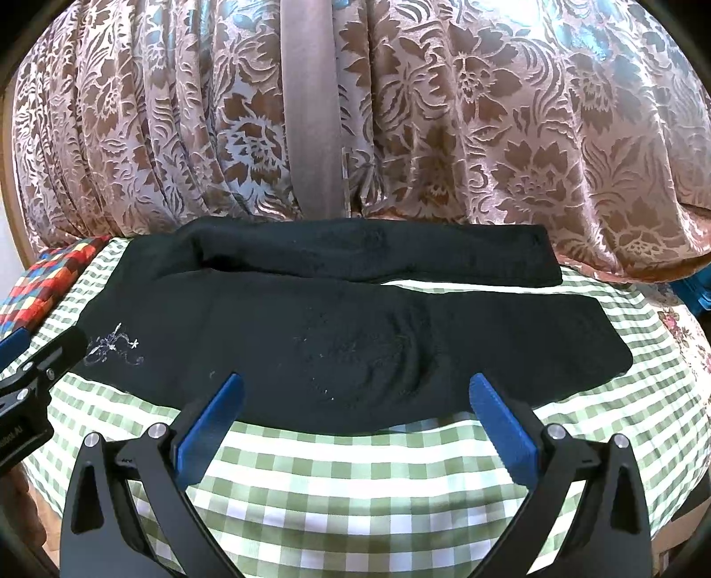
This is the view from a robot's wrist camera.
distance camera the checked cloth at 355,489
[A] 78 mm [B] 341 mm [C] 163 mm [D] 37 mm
C
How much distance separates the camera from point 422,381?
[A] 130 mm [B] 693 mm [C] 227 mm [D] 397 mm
C
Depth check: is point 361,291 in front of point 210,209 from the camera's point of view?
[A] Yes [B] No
A
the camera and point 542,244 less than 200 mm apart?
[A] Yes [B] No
B
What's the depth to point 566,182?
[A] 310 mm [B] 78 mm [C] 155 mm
A
